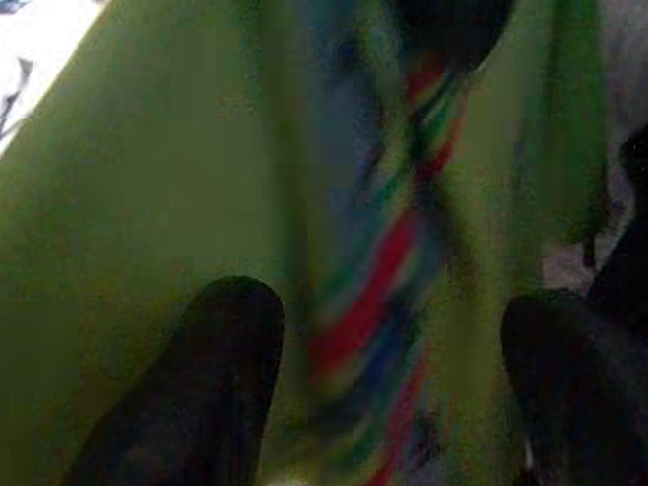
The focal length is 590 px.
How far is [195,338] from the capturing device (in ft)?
0.25

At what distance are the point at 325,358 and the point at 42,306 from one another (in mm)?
63

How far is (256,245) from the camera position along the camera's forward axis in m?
0.11

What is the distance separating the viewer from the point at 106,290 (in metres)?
0.08

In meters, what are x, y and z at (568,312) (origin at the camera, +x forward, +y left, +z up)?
(0.079, -0.034, -0.010)

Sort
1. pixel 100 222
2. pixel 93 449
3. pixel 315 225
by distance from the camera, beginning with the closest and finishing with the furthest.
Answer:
1. pixel 93 449
2. pixel 100 222
3. pixel 315 225

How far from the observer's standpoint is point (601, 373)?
66 mm

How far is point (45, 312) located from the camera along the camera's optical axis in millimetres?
77

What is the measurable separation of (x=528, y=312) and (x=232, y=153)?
5.5 centimetres

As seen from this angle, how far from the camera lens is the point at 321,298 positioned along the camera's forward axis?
0.12m

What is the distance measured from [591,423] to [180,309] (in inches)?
2.48

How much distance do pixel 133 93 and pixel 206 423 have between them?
0.05 metres

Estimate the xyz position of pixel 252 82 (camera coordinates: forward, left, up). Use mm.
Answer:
(98, 12, 26)

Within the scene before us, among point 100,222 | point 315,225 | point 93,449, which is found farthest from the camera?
point 315,225

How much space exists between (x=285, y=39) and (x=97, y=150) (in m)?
0.04

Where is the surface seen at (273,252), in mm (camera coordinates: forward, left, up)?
(113, 9, -2)

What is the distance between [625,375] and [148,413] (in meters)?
0.05

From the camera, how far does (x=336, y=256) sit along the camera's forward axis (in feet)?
0.39

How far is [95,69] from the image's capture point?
78 millimetres

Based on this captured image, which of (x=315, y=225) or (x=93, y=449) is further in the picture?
(x=315, y=225)

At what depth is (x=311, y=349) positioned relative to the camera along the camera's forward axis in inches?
4.86

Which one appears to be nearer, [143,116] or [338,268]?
[143,116]

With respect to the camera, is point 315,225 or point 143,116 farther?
point 315,225
